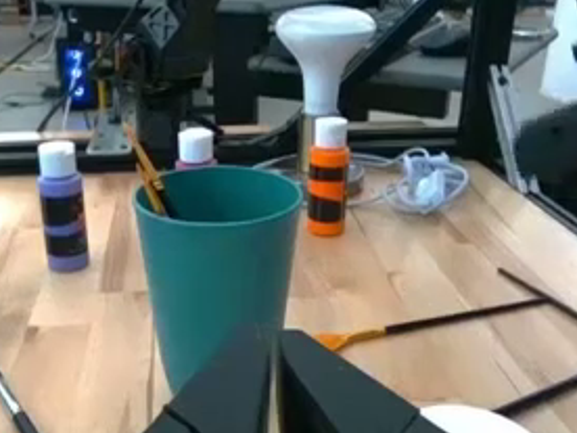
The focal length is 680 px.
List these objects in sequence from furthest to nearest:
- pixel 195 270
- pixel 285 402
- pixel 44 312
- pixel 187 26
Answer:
pixel 187 26
pixel 44 312
pixel 195 270
pixel 285 402

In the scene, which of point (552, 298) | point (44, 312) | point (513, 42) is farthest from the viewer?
point (513, 42)

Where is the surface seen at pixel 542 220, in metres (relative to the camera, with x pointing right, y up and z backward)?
(0.221, -0.004, -0.628)

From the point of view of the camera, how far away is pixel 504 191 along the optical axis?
27.01 inches

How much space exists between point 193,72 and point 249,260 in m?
0.415

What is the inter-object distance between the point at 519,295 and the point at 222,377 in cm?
46.3

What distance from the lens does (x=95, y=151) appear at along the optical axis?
74.8cm

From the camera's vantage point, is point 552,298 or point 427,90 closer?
point 552,298

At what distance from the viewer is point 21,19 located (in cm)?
432.9

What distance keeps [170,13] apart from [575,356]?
0.478 meters

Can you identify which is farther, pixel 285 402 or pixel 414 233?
pixel 414 233

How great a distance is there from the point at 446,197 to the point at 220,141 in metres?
0.292

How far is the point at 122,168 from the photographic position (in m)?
0.740

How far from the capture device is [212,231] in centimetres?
32.1

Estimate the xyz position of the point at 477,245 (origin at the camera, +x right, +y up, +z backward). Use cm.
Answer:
(15.4, -2.5, -58.4)

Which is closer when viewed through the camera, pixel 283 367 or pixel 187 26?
pixel 283 367

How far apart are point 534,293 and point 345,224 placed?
167mm

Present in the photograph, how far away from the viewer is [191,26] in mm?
672

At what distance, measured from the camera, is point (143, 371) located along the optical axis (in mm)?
410

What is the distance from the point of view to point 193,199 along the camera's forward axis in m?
0.374

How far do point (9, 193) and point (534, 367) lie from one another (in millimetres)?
498

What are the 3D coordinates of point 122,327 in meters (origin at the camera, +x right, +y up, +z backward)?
(-0.115, -0.076, -0.452)

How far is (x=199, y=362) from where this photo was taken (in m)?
0.358
